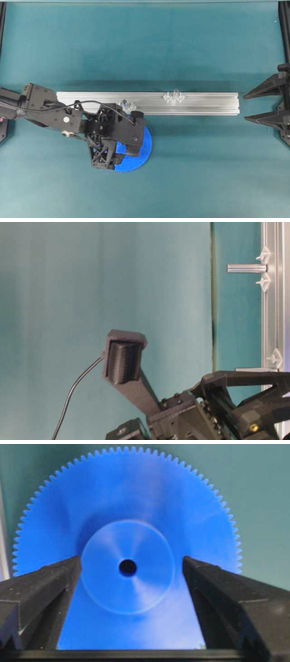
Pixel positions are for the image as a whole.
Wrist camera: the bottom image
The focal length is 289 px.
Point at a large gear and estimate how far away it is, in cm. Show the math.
Pixel: (127, 525)
Edge pixels: (15, 548), (238, 547)
Apparent size = sqrt((238 - 15)**2 + (548 - 547)**2) = 223 px
Real size ~ 15.5 cm
Depth = focal length * real size / apparent size = 289 * 15.5 / 223 = 20.1 cm
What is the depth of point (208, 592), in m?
0.116
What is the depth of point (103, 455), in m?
0.195
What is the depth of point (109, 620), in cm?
20.3
